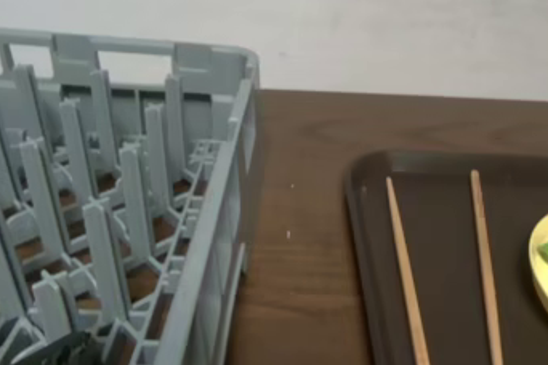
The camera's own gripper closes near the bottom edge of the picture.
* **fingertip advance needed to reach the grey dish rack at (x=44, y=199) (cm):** 19
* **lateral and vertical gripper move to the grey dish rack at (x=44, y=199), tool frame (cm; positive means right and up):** [-17, -7]
